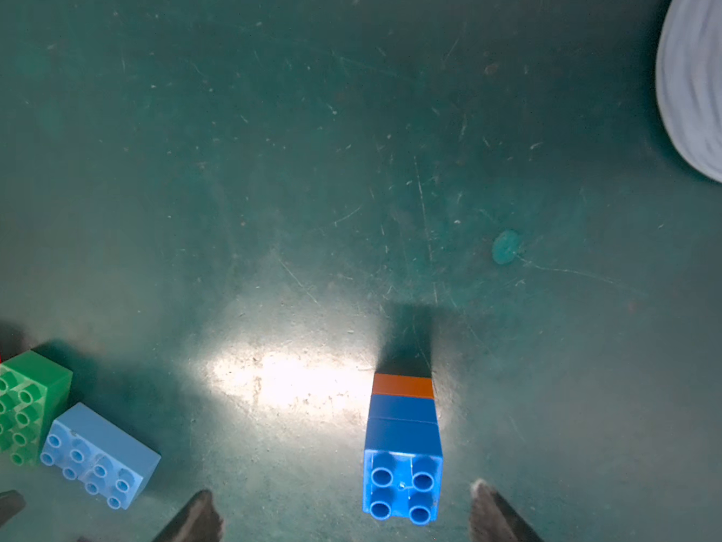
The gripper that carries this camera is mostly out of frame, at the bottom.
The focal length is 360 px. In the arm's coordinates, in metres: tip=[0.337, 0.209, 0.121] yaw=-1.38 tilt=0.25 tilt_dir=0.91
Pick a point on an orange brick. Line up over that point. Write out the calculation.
Orange brick: at (390, 384)
Going straight down, the gripper lands at: (365, 348)
Offset right in the picture ~ 0.013 m
Offset up in the picture ~ -0.015 m
Picture right, in the arm's axes = (cos(yaw), sin(yaw)) = (cos(-1.38), sin(-1.38)) = (0.190, -0.982)
Picture up, in the arm's axes = (-sin(yaw), cos(yaw)) = (0.982, 0.190)
Move = offset right * picture right + offset up * picture up = 0.013 * (0.190, -0.982) + (-0.015) * (0.982, 0.190) = (-0.012, -0.016) m
Target = tip + move = (0.337, 0.209) + (-0.012, -0.016) = (0.325, 0.193) m
Distance to move = sqrt((-0.012)**2 + (-0.016)**2) = 0.02000 m
Lined up to begin with (within 0.02 m)? 0.02000 >= 0.02, so no
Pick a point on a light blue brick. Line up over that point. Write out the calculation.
Light blue brick: at (98, 456)
Going straight down, the gripper lands at: (365, 348)
Offset right in the picture ~ -0.166 m
Offset up in the picture ~ -0.072 m
Picture right, in the arm's axes = (cos(yaw), sin(yaw)) = (cos(-1.38), sin(-1.38)) = (0.190, -0.982)
Picture up, in the arm's axes = (-sin(yaw), cos(yaw)) = (0.982, 0.190)
Move = offset right * picture right + offset up * picture up = -0.166 * (0.190, -0.982) + (-0.072) * (0.982, 0.190) = (-0.102, 0.149) m
Target = tip + move = (0.337, 0.209) + (-0.102, 0.149) = (0.235, 0.358) m
Distance to move = sqrt((-0.102)**2 + 0.149**2) = 0.181 m
Lined up to begin with (within 0.02 m)? 0.181 >= 0.02, so no
